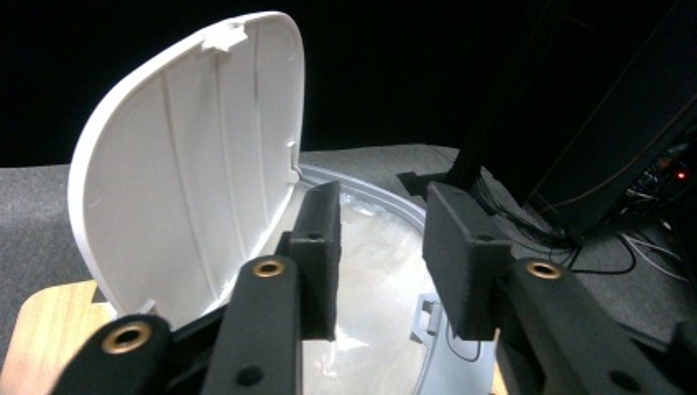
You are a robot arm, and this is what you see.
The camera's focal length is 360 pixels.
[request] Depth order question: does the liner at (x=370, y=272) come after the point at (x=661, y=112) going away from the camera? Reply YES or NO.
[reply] NO
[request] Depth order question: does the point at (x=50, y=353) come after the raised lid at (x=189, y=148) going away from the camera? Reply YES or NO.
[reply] YES
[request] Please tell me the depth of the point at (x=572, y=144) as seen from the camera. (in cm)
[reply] 122.9 cm
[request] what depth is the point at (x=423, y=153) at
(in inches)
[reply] 70.7 in
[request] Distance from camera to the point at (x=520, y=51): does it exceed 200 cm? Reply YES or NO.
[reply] NO
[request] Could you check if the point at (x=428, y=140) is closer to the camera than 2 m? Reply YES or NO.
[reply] YES
